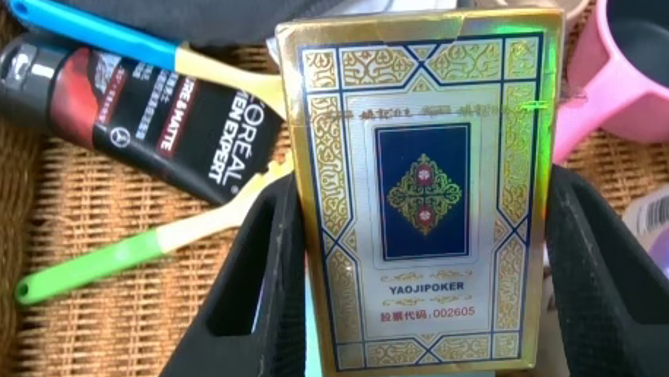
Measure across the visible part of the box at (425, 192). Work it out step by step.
True size ≈ 5.6 cm
Edges: (301, 200), (547, 185)
Size in pixels = √((547 − 301)² + (200 − 185)²) = 246 px
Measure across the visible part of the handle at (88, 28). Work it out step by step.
True size ≈ 8.5 cm
Edges: (10, 2), (174, 57)
Size in pixels = √((174 − 10)² + (57 − 2)²) = 173 px
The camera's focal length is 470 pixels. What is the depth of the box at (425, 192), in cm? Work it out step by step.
Distance = focal length × true size ÷ size in pixels = 470 × 5.6 ÷ 246 = 10.7 cm
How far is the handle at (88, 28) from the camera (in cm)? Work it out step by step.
Distance = focal length × true size ÷ size in pixels = 470 × 8.5 ÷ 173 = 23.1 cm
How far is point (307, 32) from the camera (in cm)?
9.4
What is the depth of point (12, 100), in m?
0.222
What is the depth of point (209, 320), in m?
0.080
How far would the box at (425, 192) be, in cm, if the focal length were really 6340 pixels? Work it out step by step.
Distance = focal length × true size ÷ size in pixels = 6340 × 5.6 ÷ 246 = 144.3 cm
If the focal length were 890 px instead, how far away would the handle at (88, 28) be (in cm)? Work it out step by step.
Distance = focal length × true size ÷ size in pixels = 890 × 8.5 ÷ 173 = 43.7 cm
